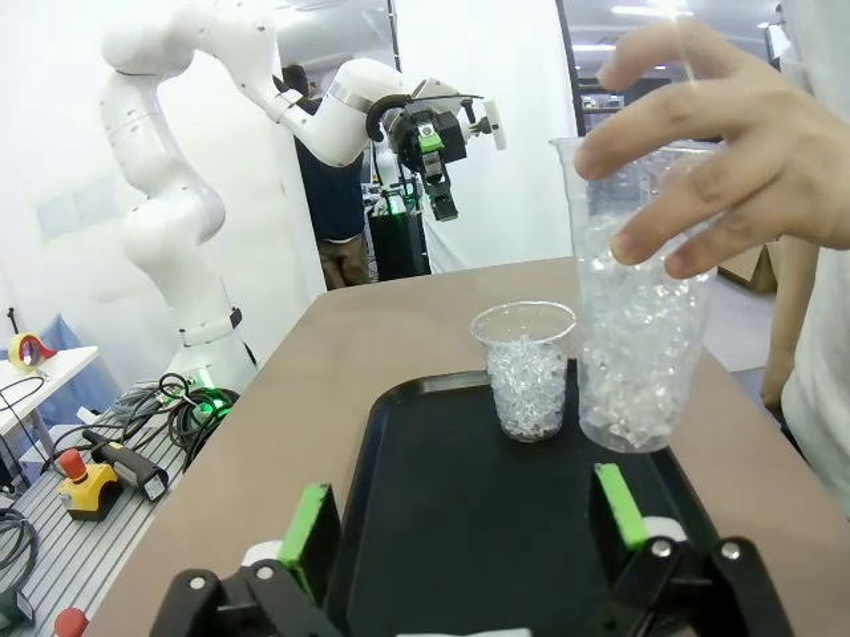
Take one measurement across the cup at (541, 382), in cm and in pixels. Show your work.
Real size: about 12.4 cm
Opposite edges: (516, 302), (557, 431)
Size in pixels = sqrt((557 - 516)^2 + (431 - 302)^2) = 135 px
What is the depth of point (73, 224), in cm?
182.4
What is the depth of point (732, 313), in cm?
237.0
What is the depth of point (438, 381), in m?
0.529
